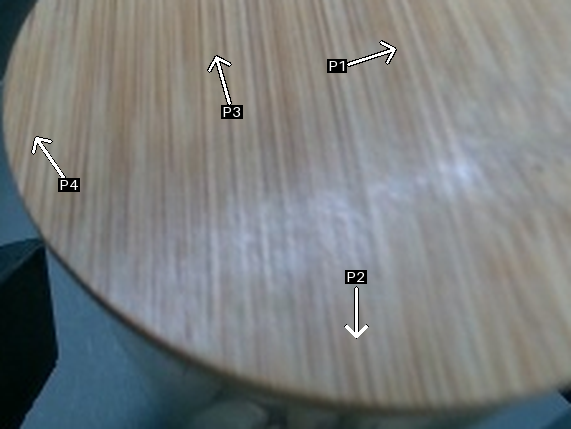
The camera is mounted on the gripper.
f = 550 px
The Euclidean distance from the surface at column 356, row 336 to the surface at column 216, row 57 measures 31mm.
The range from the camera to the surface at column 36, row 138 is 48mm.
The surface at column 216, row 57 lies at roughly 56mm from the camera.
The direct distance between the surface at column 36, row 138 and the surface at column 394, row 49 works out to 37mm.
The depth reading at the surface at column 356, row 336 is 40mm.
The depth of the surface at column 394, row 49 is 59mm.
